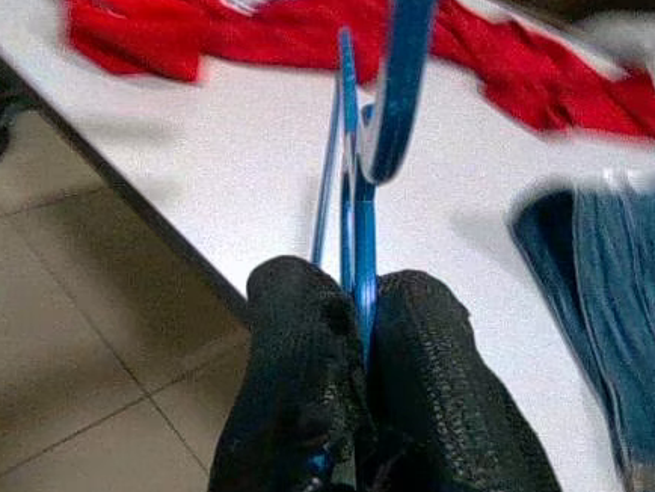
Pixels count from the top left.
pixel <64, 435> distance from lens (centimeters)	93.7
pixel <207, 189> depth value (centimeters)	36.0
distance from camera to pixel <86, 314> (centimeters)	112.2
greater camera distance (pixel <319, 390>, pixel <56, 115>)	pixel <56, 115>
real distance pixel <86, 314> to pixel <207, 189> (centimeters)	86.5
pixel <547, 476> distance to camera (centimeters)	6.2
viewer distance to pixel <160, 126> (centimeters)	39.7
